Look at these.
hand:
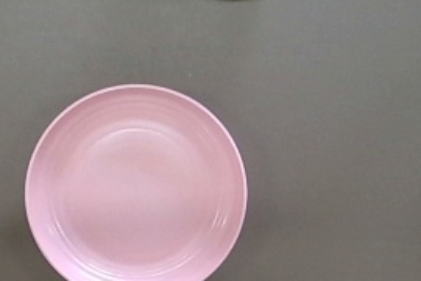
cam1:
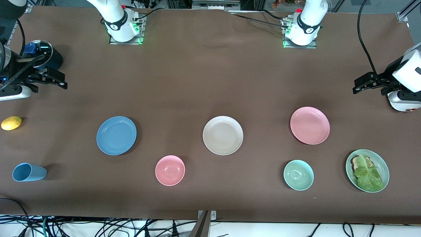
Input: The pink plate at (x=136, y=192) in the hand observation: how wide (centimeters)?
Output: 19.9 centimetres
